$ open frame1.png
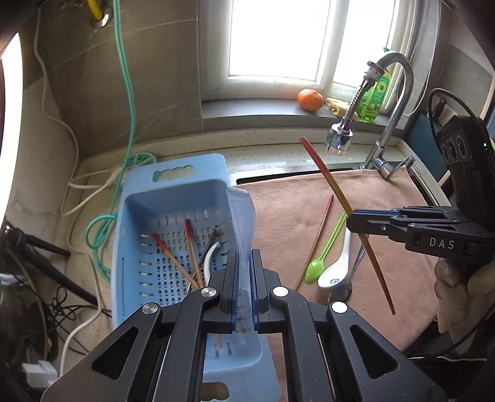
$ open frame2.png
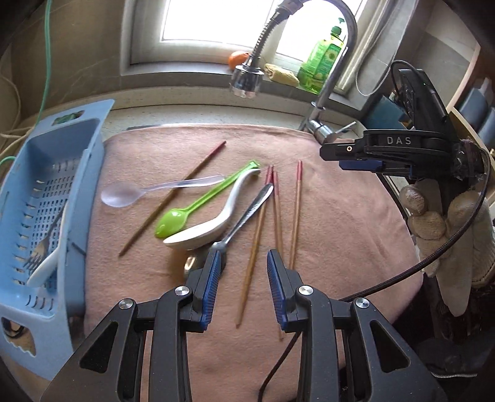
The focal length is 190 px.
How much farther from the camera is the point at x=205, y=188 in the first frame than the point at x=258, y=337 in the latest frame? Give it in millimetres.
148 mm.
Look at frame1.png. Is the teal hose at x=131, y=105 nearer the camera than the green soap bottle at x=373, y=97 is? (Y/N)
Y.
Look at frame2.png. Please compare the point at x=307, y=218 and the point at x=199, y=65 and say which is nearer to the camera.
The point at x=307, y=218.
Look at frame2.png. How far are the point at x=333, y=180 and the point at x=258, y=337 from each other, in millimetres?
281 mm.
